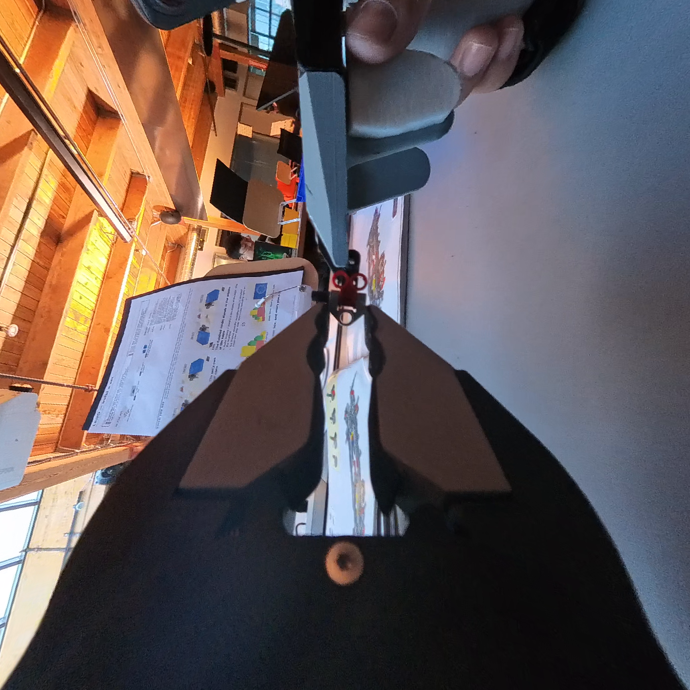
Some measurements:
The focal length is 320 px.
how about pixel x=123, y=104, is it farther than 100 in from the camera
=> yes
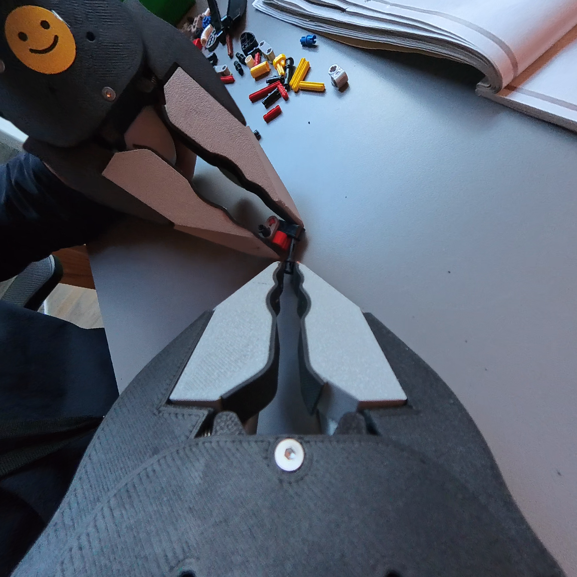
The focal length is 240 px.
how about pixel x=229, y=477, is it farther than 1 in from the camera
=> yes
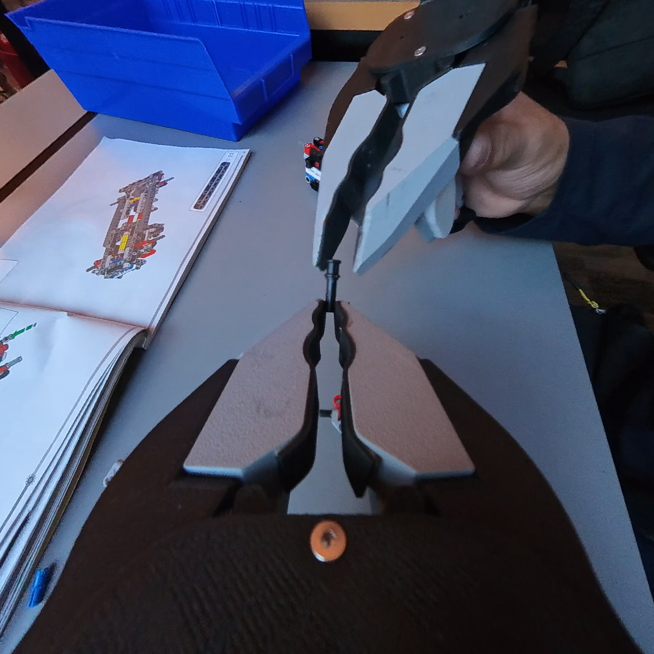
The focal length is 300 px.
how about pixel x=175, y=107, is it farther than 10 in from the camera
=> yes
